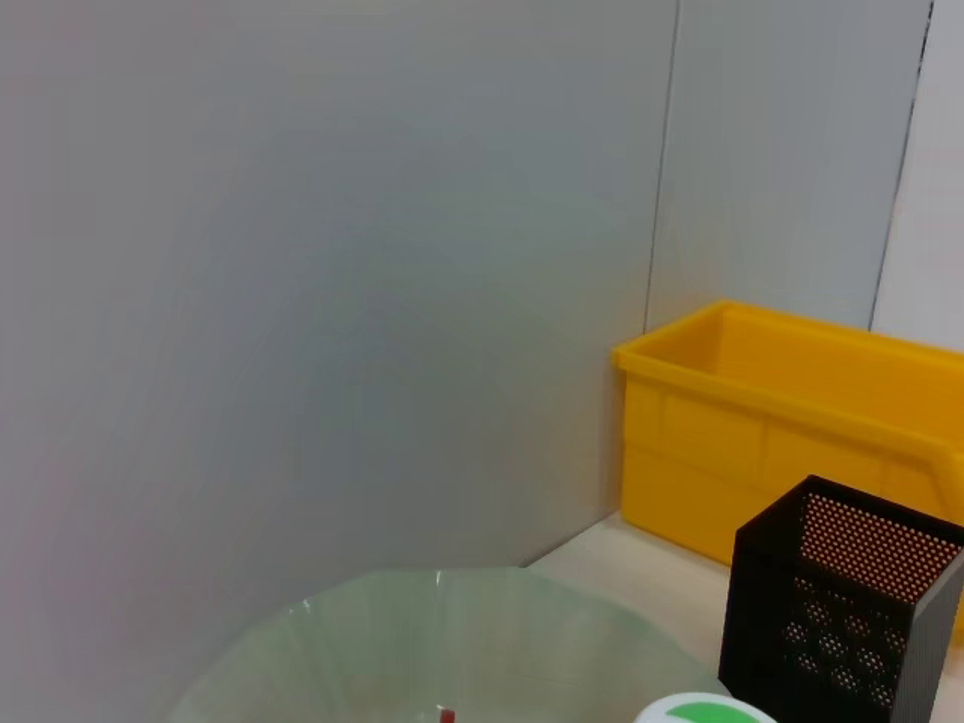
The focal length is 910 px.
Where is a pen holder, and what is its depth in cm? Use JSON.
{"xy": [836, 604], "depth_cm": 35.0}
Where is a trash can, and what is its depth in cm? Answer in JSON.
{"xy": [784, 437], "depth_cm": 48.5}
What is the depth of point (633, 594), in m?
0.516
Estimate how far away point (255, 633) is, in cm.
38.5
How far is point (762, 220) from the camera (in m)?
0.644
